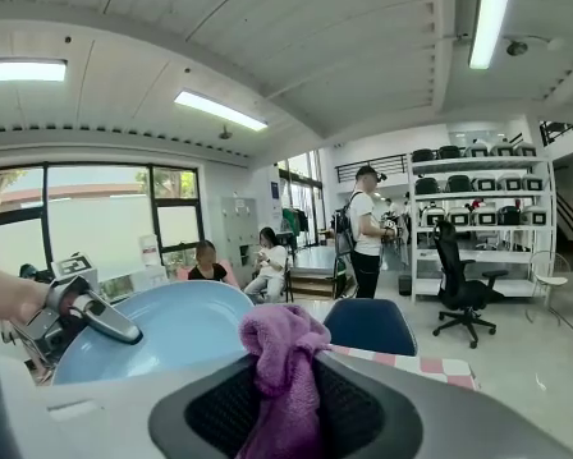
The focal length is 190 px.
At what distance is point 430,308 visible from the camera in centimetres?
201.7

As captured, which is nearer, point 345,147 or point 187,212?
point 187,212

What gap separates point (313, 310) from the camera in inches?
101.11

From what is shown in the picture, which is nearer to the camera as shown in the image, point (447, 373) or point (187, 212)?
point (447, 373)

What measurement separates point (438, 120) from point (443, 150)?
2.700ft

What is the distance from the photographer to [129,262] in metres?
2.692

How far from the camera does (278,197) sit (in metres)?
5.643

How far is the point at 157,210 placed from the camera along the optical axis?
3198 mm

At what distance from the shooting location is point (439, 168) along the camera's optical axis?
2.177 m

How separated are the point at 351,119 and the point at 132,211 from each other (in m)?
4.052

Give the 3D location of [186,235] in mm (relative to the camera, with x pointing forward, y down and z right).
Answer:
(3600, 90, -1980)

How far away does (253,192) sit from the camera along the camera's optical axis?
4.877m

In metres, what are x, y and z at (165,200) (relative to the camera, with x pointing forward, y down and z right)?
(3.323, -0.599, -2.246)

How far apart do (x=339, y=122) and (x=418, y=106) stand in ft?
4.484

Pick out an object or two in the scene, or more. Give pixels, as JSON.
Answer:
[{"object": "cloth", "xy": [280, 428]}, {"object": "plate", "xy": [160, 326]}]

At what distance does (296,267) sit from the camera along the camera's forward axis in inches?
164.99

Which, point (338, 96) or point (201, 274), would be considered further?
point (338, 96)

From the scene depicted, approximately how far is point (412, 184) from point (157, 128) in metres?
3.834
